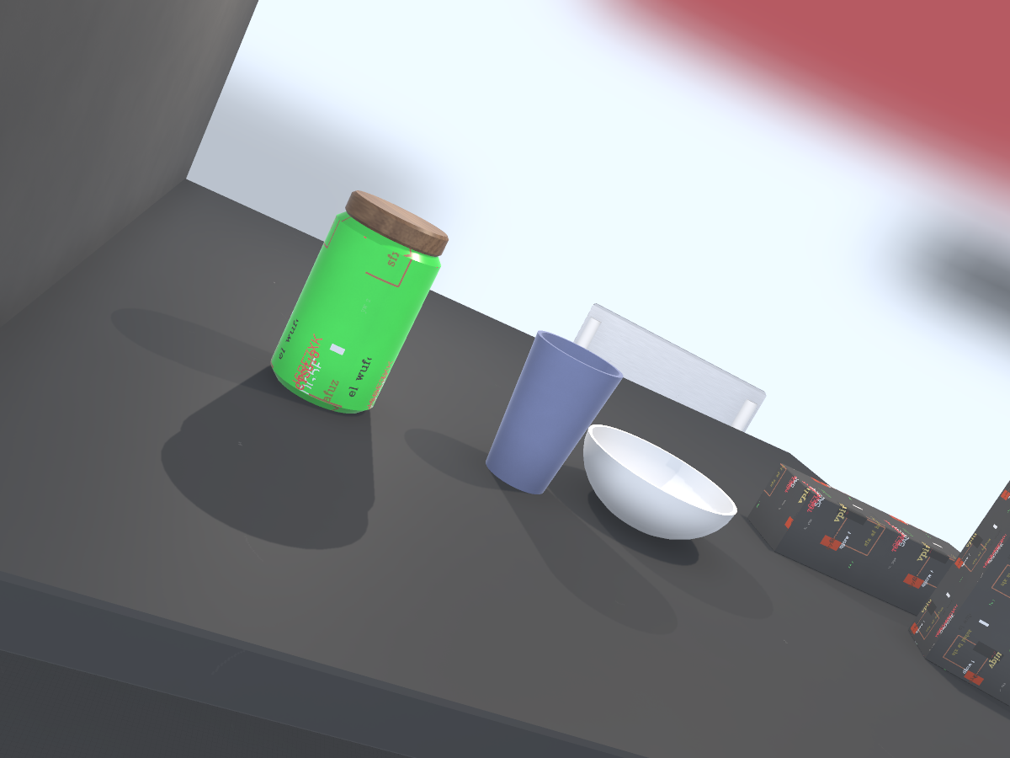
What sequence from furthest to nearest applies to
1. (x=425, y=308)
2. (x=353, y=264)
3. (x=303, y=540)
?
1. (x=425, y=308)
2. (x=353, y=264)
3. (x=303, y=540)

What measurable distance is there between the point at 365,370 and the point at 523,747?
0.284m

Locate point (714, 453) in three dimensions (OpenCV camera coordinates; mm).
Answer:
(264, 94, 1091)

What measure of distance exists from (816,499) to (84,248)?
2.070 feet

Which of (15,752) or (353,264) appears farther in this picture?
(15,752)

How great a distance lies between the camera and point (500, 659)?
0.392m

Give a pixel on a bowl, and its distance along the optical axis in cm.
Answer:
(647,498), 61.9 cm

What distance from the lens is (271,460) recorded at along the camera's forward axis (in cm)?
46.7

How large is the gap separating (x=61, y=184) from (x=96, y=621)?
260 mm

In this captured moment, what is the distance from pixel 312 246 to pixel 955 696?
2.700 ft

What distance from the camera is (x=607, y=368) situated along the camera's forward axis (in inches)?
25.00

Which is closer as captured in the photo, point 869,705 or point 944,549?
point 869,705

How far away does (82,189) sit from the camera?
1.687 feet

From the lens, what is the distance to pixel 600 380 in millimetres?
589

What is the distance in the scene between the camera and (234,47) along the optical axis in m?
1.004

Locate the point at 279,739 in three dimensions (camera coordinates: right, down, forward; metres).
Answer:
(-0.385, 0.614, 1.476)

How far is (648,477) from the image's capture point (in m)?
0.733

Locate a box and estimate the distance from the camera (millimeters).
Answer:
(850,540), 794 millimeters

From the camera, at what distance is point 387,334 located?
569 millimetres
